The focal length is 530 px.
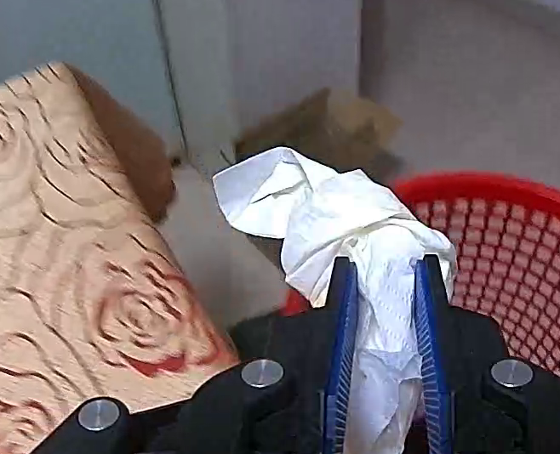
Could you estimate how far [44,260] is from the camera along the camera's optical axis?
0.270 m

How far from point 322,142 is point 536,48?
3.743 feet

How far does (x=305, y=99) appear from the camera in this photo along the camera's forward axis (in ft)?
3.477

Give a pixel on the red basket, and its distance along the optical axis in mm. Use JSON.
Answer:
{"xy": [559, 254], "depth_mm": 294}

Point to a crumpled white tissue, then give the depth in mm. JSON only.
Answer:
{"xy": [348, 229], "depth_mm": 131}

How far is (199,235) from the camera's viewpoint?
1197 millimetres

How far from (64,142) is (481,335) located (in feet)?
1.054

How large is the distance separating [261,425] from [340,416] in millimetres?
13

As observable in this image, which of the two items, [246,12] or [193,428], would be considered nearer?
[193,428]

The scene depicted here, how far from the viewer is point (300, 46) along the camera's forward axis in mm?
959

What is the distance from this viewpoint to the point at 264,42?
0.900 m

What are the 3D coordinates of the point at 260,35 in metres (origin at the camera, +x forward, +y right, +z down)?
(0.885, -0.041, -0.335)

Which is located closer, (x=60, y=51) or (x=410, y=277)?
(x=410, y=277)

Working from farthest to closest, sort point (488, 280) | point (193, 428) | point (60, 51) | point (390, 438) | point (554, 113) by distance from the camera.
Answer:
1. point (554, 113)
2. point (60, 51)
3. point (488, 280)
4. point (390, 438)
5. point (193, 428)

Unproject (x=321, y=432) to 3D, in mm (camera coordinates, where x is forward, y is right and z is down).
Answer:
(70, 5, 29)

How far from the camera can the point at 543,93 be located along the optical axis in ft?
4.762

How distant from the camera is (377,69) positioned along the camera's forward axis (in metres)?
1.599

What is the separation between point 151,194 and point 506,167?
99.3 centimetres

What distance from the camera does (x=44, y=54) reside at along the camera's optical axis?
35.66 inches
